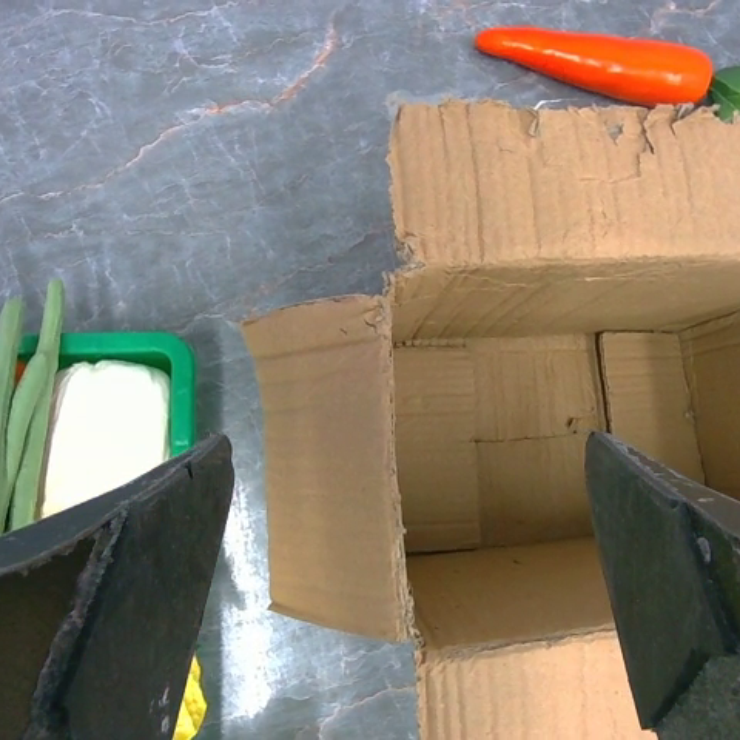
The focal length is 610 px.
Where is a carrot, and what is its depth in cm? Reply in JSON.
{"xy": [651, 73], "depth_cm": 43.6}
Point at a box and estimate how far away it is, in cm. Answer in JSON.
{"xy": [669, 281], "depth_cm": 29.9}
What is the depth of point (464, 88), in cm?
44.6
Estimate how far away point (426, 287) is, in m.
0.265
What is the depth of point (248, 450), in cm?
39.4
